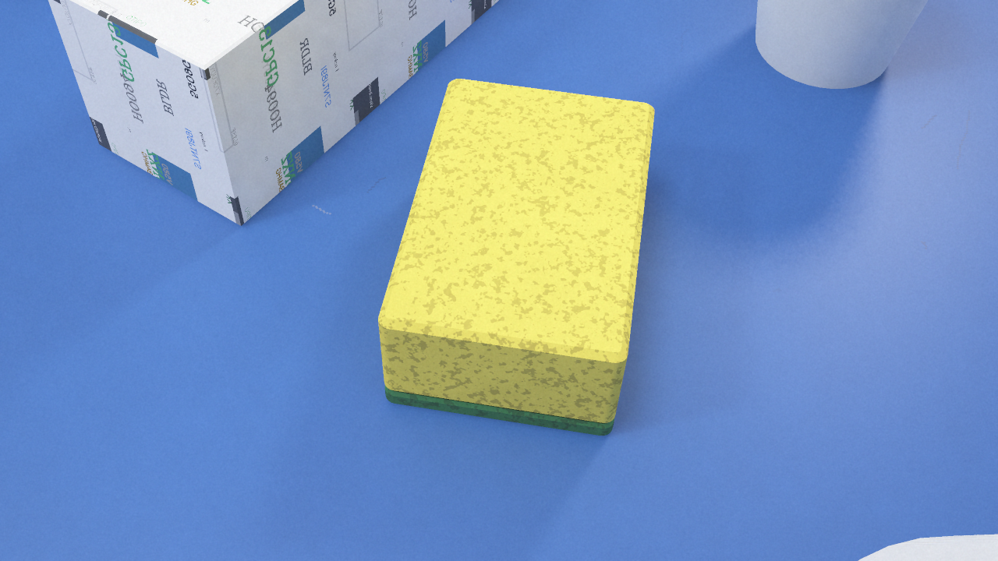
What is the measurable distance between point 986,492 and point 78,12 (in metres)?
0.306

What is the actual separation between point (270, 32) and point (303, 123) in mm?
44

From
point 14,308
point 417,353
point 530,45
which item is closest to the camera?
point 417,353

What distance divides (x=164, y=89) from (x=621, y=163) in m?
0.143

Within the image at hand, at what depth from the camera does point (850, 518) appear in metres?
0.302

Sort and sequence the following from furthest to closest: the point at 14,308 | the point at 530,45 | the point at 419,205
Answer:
the point at 530,45 → the point at 14,308 → the point at 419,205

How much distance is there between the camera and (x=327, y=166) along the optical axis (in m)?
0.385

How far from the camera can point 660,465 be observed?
12.25 inches

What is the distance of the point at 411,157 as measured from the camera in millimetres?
389

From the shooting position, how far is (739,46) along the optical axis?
0.434 metres

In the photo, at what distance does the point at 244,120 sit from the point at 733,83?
0.191 meters

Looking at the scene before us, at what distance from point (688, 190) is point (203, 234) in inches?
6.61

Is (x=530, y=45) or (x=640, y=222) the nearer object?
(x=640, y=222)

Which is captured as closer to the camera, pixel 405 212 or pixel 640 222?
pixel 640 222

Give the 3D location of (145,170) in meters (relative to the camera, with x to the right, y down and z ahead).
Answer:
(-0.124, -0.039, 0.379)

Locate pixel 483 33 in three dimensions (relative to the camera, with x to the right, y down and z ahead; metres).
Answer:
(-0.006, -0.100, 0.435)

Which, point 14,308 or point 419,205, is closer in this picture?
point 419,205

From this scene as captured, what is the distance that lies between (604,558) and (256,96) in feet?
0.576

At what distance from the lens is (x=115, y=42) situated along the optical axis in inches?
13.08

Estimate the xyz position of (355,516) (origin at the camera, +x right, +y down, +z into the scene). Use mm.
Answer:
(-40, 65, 298)

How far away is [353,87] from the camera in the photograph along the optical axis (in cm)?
38.4

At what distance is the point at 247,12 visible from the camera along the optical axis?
1.078ft

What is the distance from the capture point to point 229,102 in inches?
12.95
